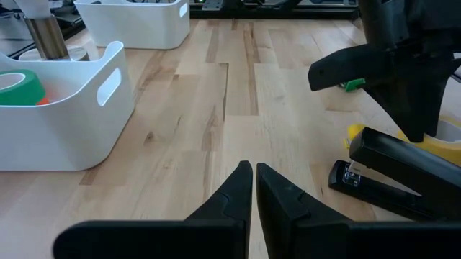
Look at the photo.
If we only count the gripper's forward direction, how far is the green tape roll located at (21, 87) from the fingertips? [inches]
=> 6.1
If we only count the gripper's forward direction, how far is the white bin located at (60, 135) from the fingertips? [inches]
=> 3.2
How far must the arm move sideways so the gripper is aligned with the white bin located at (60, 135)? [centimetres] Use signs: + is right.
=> -15.3
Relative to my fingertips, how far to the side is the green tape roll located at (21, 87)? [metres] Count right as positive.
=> -0.239
